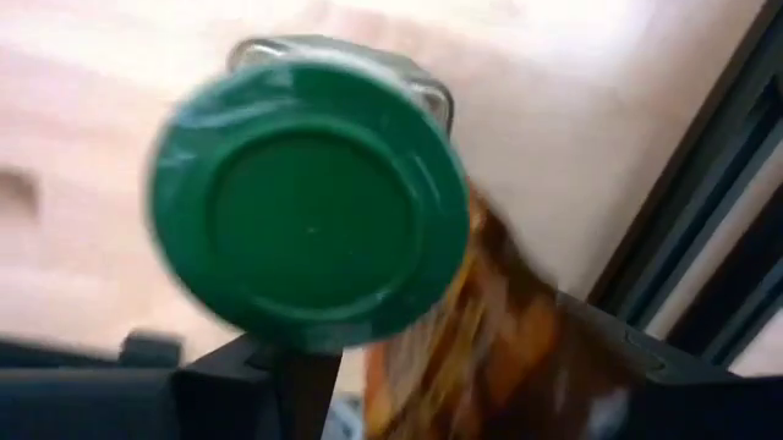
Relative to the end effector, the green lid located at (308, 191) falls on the left.
